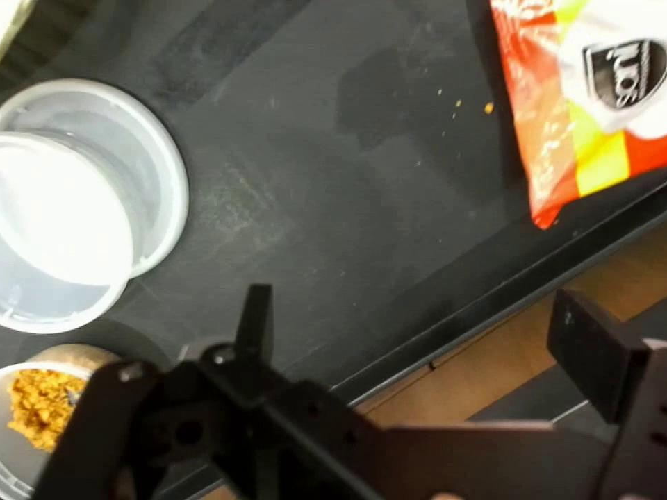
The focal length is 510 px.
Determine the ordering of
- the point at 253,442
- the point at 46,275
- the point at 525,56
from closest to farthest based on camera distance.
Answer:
1. the point at 253,442
2. the point at 525,56
3. the point at 46,275

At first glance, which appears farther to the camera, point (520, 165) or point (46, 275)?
point (46, 275)

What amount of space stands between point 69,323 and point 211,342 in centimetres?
8.6

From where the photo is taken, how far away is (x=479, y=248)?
301 mm

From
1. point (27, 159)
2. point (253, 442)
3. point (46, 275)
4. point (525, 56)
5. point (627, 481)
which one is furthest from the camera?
point (46, 275)

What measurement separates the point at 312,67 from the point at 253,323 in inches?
7.06

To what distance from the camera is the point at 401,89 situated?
27.0 centimetres

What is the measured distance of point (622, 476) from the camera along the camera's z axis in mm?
74

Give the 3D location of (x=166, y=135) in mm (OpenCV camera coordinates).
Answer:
(-92, -63, 278)

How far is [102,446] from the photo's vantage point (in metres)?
0.084

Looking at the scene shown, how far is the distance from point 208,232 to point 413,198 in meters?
0.122

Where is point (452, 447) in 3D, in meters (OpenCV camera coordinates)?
(0.020, 0.034, 0.088)

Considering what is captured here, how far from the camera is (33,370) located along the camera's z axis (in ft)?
1.059

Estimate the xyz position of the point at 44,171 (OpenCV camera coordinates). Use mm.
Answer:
(-163, -45, 284)

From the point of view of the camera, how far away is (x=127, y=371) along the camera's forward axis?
102 millimetres

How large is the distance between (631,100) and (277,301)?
21.2cm

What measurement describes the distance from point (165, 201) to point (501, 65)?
195mm

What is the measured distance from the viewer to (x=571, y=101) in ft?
0.753

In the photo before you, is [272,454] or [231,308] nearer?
[272,454]

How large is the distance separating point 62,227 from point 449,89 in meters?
0.234

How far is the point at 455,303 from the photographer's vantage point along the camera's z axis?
0.314 m

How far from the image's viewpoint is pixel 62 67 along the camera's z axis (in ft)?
0.883

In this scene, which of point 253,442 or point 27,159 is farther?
point 27,159
